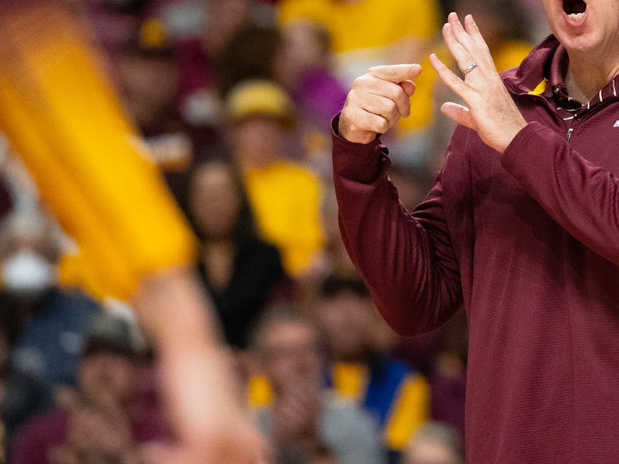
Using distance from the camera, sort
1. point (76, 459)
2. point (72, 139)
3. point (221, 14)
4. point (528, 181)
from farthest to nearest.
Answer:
point (221, 14), point (76, 459), point (528, 181), point (72, 139)

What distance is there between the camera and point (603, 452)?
6.27 m

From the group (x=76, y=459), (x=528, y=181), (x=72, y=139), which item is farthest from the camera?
(x=76, y=459)

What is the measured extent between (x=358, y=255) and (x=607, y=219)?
991 mm

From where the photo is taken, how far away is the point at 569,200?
20.4 ft

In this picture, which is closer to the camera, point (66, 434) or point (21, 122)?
point (21, 122)

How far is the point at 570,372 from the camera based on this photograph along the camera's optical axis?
6433 mm

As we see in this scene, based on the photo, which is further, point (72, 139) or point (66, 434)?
point (66, 434)

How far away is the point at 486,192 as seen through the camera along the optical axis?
7.01m

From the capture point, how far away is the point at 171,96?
1844cm

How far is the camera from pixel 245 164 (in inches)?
696

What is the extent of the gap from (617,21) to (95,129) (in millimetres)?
4103

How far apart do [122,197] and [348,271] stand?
40.4 ft

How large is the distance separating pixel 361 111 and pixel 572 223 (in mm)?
719

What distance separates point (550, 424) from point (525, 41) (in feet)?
34.4

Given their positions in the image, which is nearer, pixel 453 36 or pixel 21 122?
pixel 21 122

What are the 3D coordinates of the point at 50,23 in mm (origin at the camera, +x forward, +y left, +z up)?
(3123, 264, 213)

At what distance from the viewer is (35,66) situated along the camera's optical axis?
3.11m

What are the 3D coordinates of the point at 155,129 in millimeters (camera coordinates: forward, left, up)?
(18149, 915, 606)

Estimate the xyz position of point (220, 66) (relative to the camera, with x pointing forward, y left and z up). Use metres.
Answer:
(19.24, 0.56, 1.04)

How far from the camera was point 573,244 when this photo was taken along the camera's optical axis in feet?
21.9

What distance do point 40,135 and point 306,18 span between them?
1711cm

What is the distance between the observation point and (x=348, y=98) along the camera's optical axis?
274 inches
